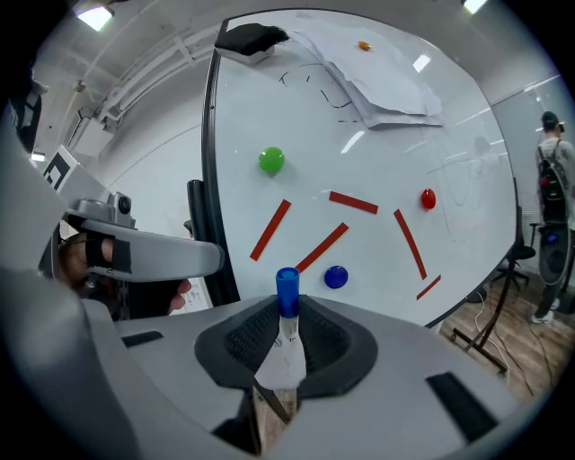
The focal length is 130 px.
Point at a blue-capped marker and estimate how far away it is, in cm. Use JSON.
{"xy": [287, 310], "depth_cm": 10.2}
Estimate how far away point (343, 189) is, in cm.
14.9
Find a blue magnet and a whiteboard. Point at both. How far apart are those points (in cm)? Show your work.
Blue magnet: at (335, 277), depth ~ 15.1 cm
Whiteboard: at (386, 172), depth ~ 14.5 cm
Gap across the image ~ 14.8 cm
Depth gap = 15.1 - 14.5 = 0.6 cm
Straight-line distance = sqrt(gap across the image**2 + depth gap**2) = sqrt(14.8**2 + 0.6**2) = 14.8 cm
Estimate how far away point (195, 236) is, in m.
0.147
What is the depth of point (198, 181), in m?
0.145
